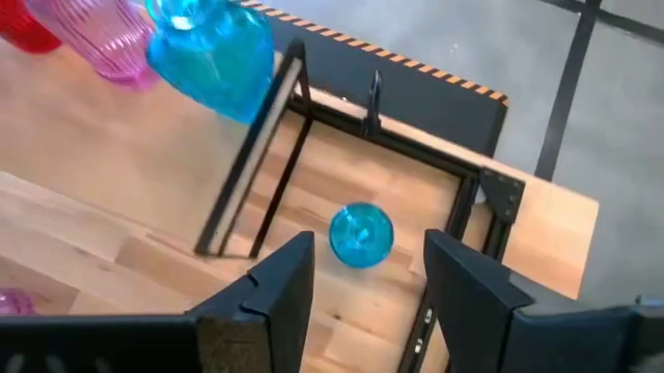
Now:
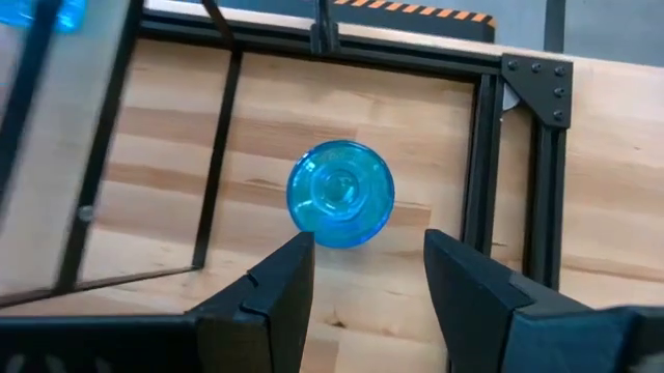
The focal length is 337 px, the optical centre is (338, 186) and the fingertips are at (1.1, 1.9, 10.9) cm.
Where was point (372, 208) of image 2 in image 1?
[379, 248]
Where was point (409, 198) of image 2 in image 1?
[401, 244]
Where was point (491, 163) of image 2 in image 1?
[458, 234]
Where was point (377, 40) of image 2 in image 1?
[404, 137]
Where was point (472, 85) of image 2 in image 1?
[459, 179]
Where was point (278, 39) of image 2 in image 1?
[340, 120]
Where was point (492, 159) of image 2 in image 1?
[460, 232]
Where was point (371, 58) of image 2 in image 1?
[398, 147]
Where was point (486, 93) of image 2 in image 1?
[466, 188]
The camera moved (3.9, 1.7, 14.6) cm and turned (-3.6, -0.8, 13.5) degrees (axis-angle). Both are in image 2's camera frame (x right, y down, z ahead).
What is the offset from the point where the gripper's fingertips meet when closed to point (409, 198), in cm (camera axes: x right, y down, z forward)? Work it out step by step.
Same point in image 1: (401, 244)
Lens distortion: small
Corrected for the turn = (401, 244) rotated by (3.6, 0.8, -13.5) degrees = (415, 206)
Disparity in y = 206 - 198 = 8 px, too small to triangulate
Depth ≈ 29.4 cm
Right of the camera = (x - centre x) × depth / focal length = (409 - 338) × 29.4 / 337 = 6.2 cm
Down from the camera = (y - centre y) × depth / focal length = (198 - 186) × 29.4 / 337 = 1.0 cm
Offset = (right, down, depth) - fingertips = (6.2, 1.0, 29.4) - (1.1, 1.9, 10.9) = (5.1, -0.9, 18.5) cm
Is that point where the fingertips would close? no
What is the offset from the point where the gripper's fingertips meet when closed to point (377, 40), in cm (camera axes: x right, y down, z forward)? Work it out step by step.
Same point in image 1: (404, 137)
Lens distortion: small
Corrected for the turn = (404, 137) rotated by (3.6, 0.8, -13.5) degrees = (394, 100)
Disparity in y = 100 - 40 = 60 px
Pixels from centre = 100 - 186 = -86 px
Depth = (focal length × move down - pixels from centre × move ahead) / disparity = (337 × 1.7 - (-86) × 14.6) / 60 = (572.9 - (-1255.6)) / 60 = 1828.5 / 60 = 30.5 cm
Right of the camera = (x - centre x) × depth / focal length = (377 - 338) × 30.5 / 337 = 3.5 cm
Down from the camera = (y - centre y) × depth / focal length = (40 - 186) × 30.5 / 337 = -13.2 cm
Offset = (right, down, depth) - fingertips = (3.5, -13.2, 30.5) - (1.1, 1.9, 10.9) = (2.4, -15.1, 19.6) cm
Is that point where the fingertips would close? no
